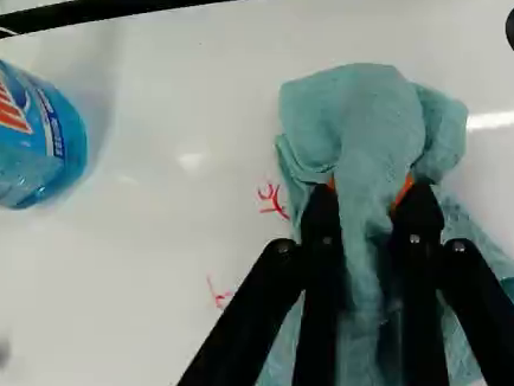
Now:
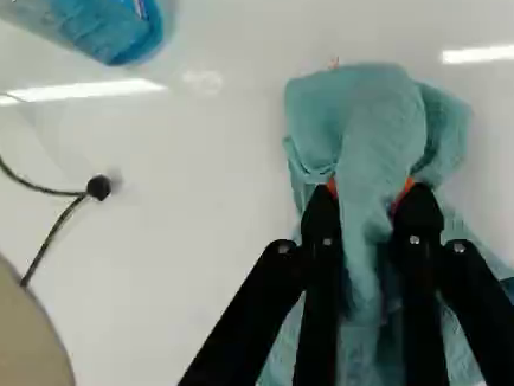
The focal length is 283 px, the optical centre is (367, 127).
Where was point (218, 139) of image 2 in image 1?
[125, 298]
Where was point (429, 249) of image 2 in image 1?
on the gripper
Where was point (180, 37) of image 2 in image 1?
[103, 169]
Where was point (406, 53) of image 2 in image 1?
hidden
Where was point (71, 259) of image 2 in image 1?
out of view
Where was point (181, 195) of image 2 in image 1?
[73, 377]
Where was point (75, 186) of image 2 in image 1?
out of view
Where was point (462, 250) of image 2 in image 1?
on the gripper
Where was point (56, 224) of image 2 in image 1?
out of view
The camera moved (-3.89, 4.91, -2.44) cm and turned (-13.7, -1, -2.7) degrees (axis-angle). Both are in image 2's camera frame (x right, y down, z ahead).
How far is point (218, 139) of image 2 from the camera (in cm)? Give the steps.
Match in image 1: (125, 298)
Lens distortion: too large to triangulate
Depth ≈ 23.2 cm
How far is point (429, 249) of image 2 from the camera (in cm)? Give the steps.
Match in image 1: it moves with the camera, so can't triangulate
Depth ≈ 12.5 cm
